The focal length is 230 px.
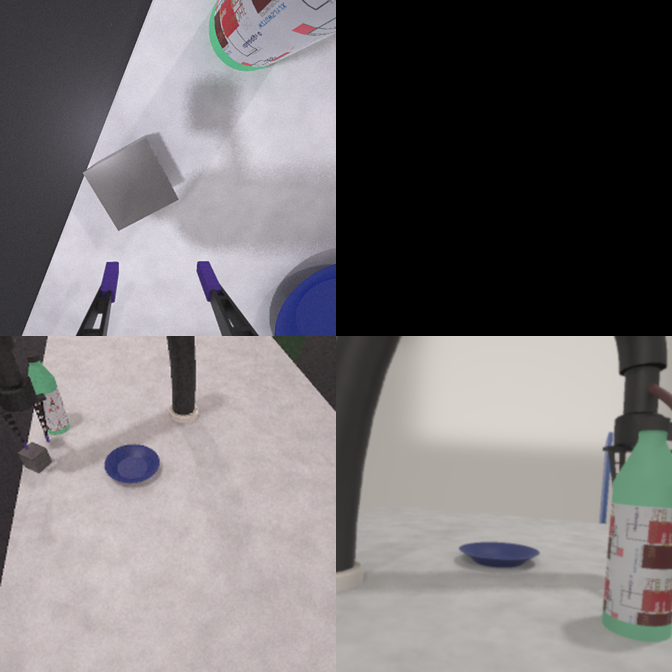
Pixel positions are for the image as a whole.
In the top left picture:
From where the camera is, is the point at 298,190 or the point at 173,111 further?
the point at 298,190

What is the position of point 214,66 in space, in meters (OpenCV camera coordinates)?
(0.038, -0.085, 0.195)

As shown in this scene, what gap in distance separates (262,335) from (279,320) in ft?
0.146

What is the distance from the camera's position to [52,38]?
2.712 feet

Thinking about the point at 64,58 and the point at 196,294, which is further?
the point at 64,58

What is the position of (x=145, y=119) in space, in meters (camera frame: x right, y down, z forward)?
(-0.020, -0.043, 0.196)

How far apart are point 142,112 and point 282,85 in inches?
4.79

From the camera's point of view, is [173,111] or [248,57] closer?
[248,57]

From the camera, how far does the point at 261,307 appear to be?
0.243 m

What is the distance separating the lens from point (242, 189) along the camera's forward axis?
0.218 metres

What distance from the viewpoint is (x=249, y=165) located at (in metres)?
0.214

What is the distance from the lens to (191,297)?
233 millimetres

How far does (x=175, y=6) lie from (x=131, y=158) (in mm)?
130

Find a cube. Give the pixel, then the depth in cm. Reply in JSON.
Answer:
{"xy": [131, 183], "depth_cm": 15.5}

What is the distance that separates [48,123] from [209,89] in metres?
0.865

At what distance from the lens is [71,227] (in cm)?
20.7

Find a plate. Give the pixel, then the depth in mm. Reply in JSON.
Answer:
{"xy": [329, 303], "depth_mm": 245}

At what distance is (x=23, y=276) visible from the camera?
0.986 meters

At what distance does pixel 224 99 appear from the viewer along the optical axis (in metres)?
0.201
